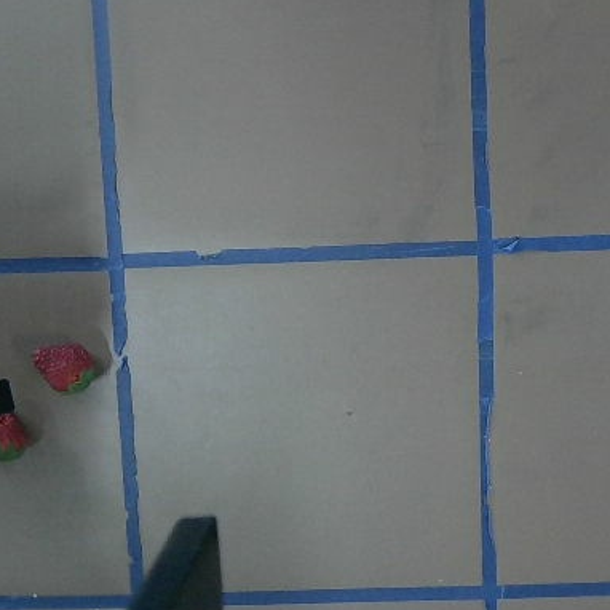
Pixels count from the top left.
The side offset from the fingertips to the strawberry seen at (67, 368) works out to 0.216 meters left.
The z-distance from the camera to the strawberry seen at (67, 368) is 0.469 meters.
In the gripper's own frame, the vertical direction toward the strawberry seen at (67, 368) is down.
